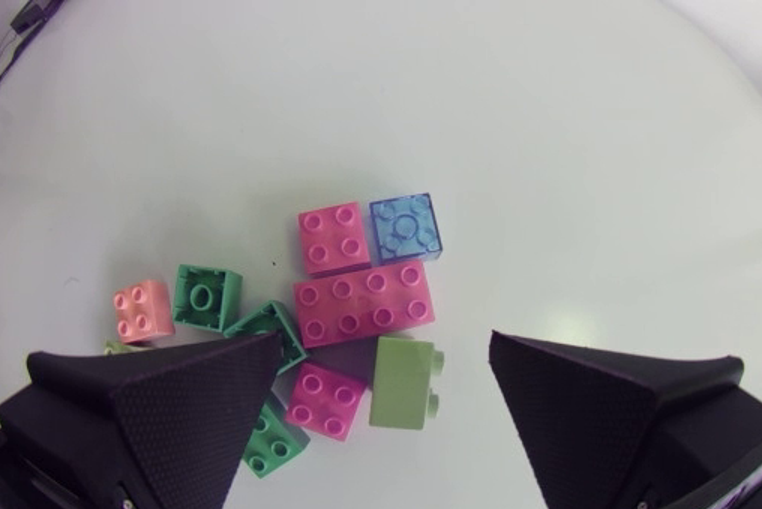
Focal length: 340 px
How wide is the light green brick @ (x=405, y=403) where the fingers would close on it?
Something like 1.9 centimeters.
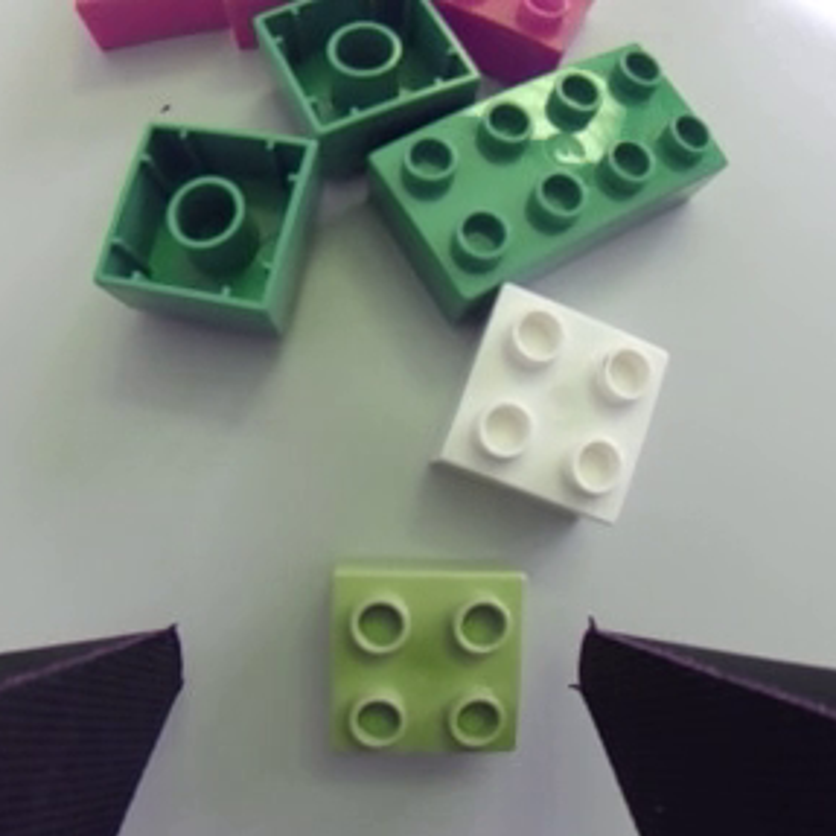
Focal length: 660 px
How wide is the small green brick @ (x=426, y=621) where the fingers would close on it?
Something like 3.1 centimeters.
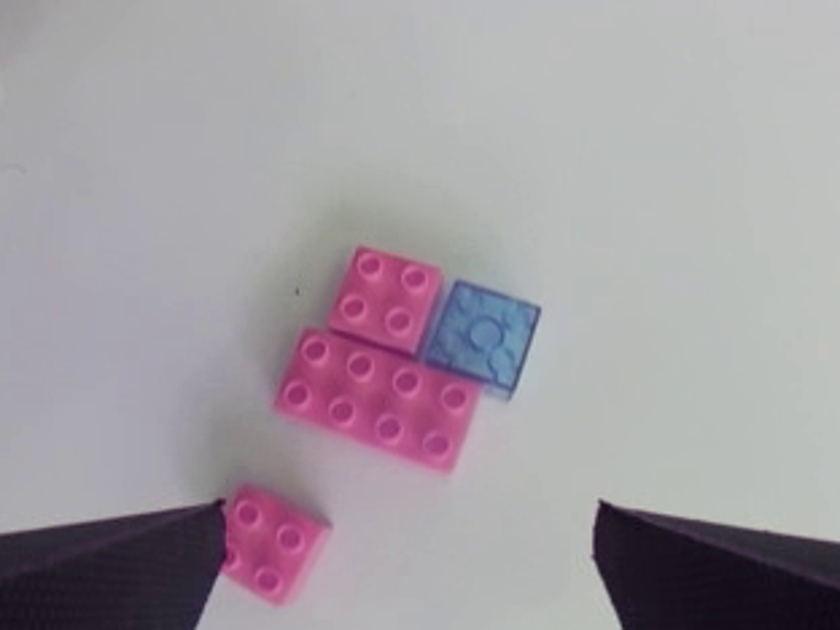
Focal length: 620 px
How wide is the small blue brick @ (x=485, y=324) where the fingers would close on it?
Something like 3.1 centimeters.
